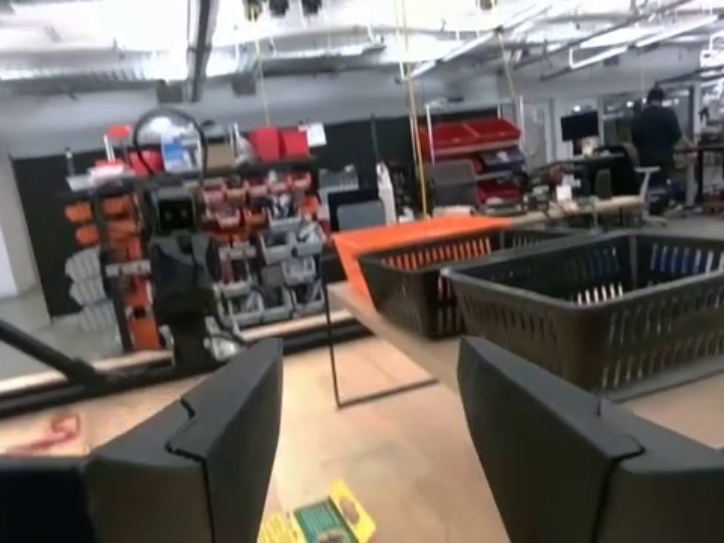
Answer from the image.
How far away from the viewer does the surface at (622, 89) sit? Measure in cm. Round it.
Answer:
506 centimetres
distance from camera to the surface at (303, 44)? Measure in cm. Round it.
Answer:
436 centimetres
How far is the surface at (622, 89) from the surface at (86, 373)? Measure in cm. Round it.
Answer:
565 centimetres
